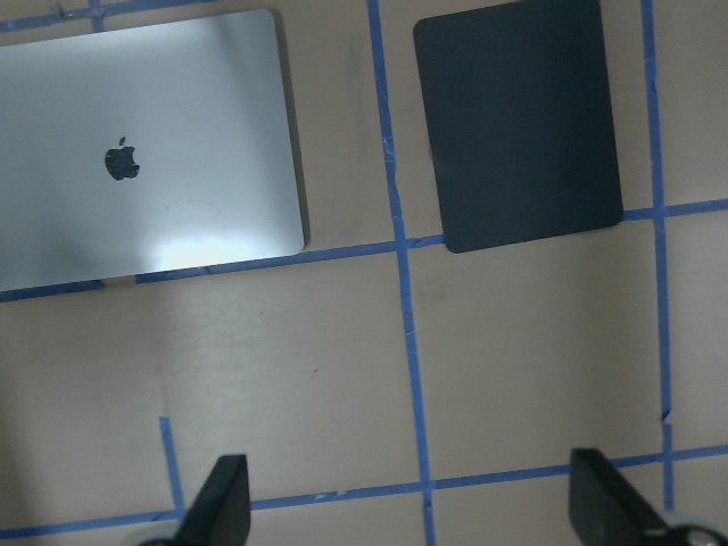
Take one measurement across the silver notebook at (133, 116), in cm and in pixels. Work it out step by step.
True span ≈ 21.1 cm
Edges: (122, 30), (153, 272)
Span in pixels = √((153 − 122)² + (272 − 30)²) = 244 px
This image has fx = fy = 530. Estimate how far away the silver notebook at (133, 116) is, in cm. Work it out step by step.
Depth = focal length × true span ÷ span in pixels = 530 × 21.1 ÷ 244 = 45.8 cm
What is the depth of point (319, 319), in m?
0.490
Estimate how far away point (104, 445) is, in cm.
50.7
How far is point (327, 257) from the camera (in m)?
0.482
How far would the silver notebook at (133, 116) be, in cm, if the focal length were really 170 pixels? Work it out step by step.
Depth = focal length × true span ÷ span in pixels = 170 × 21.1 ÷ 244 = 14.7 cm
